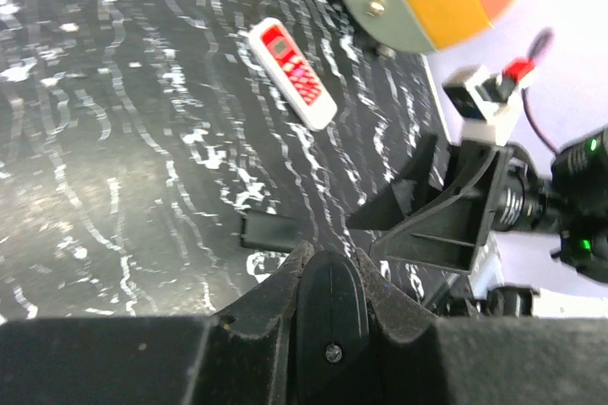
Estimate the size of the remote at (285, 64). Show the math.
Physical size ≈ 13.7 cm
Opposite edges: (257, 23), (326, 124)
Size in pixels = √((326 − 257)² + (124 − 23)²) = 122 px
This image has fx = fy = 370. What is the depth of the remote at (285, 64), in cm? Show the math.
Depth = focal length × physical size / size in pixels = 370 × 13.7 / 122 = 41.5 cm
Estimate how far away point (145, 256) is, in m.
0.293
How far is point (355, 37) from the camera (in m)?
0.560
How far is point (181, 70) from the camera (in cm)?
34.0
